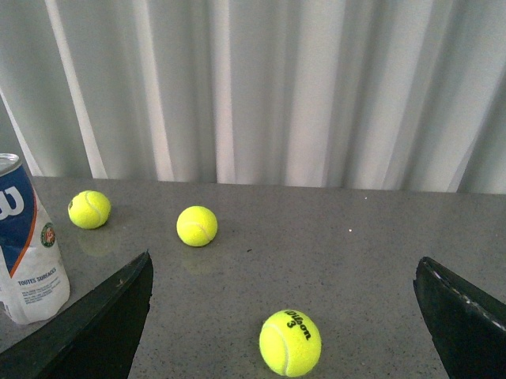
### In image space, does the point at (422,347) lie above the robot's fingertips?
no

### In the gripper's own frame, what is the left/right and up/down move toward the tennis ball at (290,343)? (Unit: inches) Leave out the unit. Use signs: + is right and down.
[1, 9]

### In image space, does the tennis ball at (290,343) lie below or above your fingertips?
below

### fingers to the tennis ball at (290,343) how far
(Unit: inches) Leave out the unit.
10

